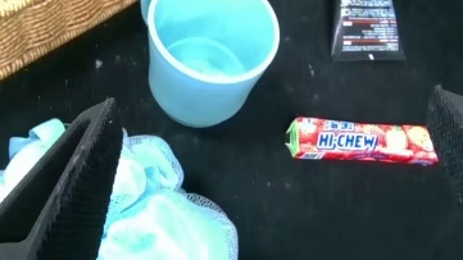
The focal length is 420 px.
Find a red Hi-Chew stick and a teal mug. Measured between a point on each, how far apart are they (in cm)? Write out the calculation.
Red Hi-Chew stick: pixel (323, 138), depth: about 31.7 cm
Teal mug: pixel (207, 13), depth: about 28.6 cm
Gap in the image plane: about 12.3 cm
Depth gap = 31.7 - 28.6 = 3.1 cm
Straight-line distance = sqrt(gap in the image plane^2 + depth gap^2) = sqrt(12.3^2 + 3.1^2) = 12.7 cm
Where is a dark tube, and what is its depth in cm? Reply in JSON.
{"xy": [364, 33], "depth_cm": 37.6}
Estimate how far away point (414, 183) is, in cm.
34.0
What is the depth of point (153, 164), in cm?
21.9
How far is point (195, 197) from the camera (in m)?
0.221
